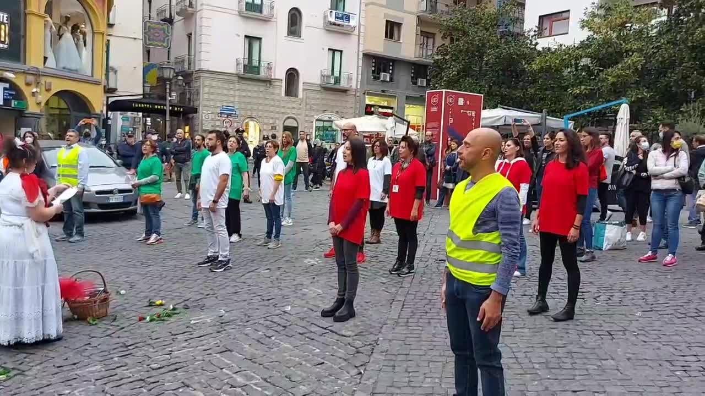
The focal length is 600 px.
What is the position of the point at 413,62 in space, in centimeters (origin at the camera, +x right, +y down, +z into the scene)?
(423, -936, 4125)

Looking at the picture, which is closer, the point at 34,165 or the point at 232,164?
the point at 34,165

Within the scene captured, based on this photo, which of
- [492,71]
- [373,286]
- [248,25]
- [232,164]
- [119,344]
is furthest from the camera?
[248,25]

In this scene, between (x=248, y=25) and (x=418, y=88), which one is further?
(x=418, y=88)

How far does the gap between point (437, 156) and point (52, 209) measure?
12018mm

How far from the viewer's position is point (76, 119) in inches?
909

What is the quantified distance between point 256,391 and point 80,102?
72.1 ft

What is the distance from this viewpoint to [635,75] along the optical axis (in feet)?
76.7

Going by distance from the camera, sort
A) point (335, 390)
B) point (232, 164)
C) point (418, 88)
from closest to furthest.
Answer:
point (335, 390)
point (232, 164)
point (418, 88)

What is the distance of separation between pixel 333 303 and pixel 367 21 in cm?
3550

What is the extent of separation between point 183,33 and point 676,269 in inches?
1323

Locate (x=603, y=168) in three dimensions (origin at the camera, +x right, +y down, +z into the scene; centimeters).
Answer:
(358, -42, 853)

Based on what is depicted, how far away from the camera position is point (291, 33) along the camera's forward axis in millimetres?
37406

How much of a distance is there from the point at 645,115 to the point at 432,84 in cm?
1244

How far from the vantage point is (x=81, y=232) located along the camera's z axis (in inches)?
406

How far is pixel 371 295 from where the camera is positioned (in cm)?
687

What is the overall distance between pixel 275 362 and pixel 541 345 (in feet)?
7.44

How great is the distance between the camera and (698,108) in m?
21.0

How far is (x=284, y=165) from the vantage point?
416 inches

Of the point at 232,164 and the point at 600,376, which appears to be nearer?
the point at 600,376

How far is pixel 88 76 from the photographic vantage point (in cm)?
2317

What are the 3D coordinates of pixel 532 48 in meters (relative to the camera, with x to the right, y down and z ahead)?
(8.89, -7.40, 29.61)

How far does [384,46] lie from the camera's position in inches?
1582
